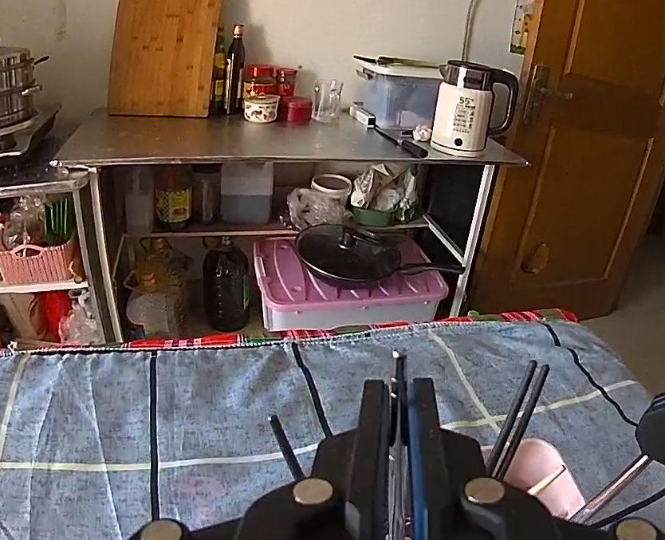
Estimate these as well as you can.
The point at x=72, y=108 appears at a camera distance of 1.30 m.
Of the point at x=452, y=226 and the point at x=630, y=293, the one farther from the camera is the point at x=630, y=293.
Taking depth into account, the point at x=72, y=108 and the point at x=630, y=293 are 2.49 m apart.
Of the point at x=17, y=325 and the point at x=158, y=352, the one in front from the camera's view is the point at x=158, y=352.
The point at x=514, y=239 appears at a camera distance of 1.54 m.
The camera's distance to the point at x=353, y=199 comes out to 1.54 m.
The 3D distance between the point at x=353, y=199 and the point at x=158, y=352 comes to 1.10 m.
